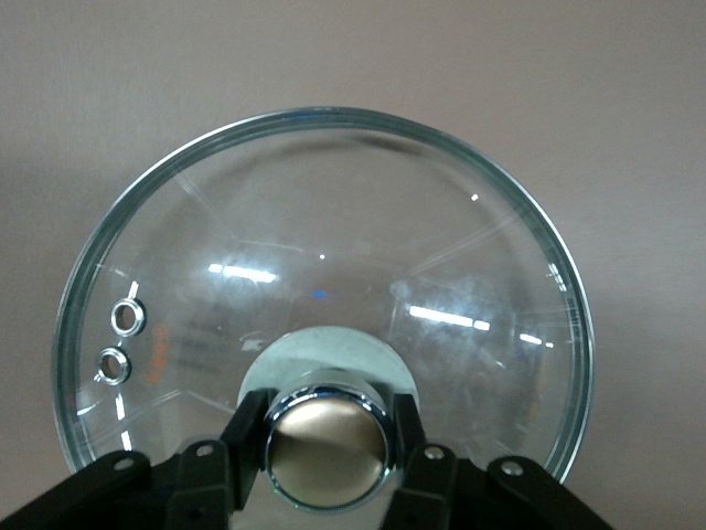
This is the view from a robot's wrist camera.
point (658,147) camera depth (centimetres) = 21.8
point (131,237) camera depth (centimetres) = 18.0
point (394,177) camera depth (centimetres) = 18.5
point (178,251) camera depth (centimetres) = 18.4
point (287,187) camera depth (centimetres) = 18.3
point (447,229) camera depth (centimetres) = 18.6
